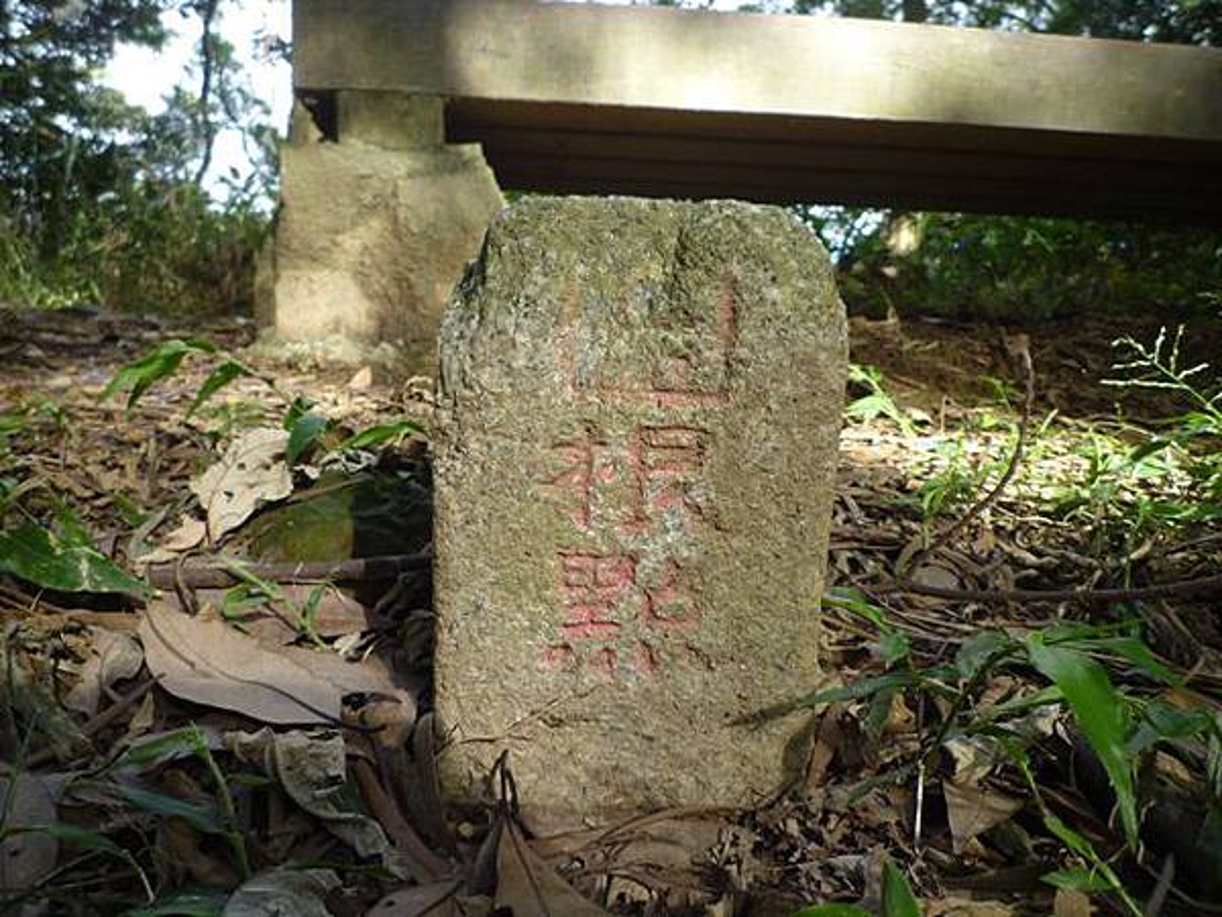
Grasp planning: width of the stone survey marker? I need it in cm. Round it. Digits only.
14
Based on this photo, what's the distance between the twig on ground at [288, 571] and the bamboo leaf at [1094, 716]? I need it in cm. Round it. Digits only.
33
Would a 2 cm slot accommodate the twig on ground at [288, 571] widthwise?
yes
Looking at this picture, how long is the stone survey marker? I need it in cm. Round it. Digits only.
21
